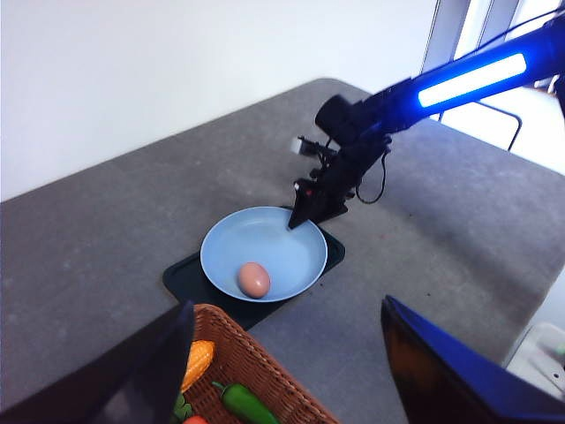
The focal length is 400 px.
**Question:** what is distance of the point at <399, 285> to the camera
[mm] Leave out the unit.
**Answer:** 636

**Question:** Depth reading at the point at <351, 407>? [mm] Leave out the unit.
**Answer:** 490

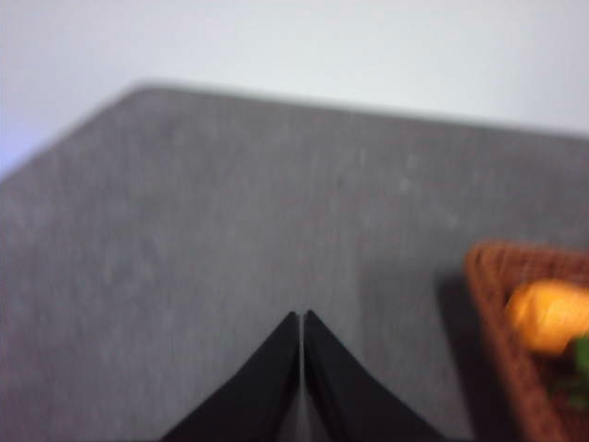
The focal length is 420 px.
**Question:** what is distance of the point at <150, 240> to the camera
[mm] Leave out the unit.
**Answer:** 379

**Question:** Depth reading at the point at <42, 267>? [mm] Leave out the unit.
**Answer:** 339

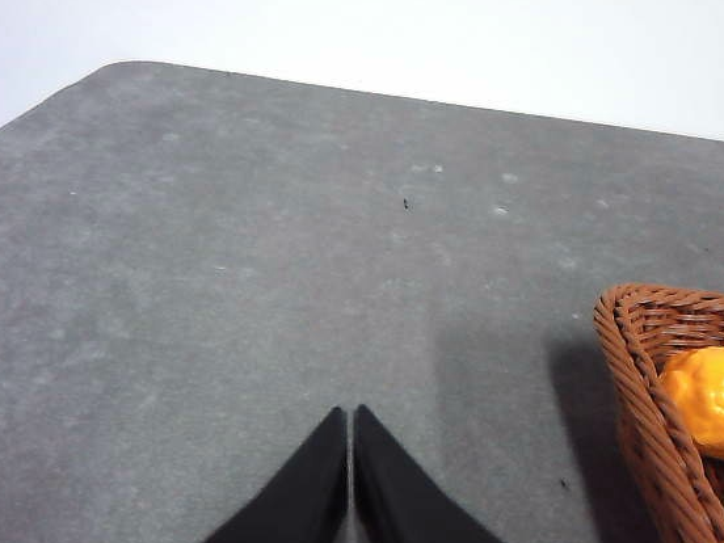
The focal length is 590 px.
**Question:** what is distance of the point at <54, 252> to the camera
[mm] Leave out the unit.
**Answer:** 367

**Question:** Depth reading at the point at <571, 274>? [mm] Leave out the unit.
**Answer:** 423

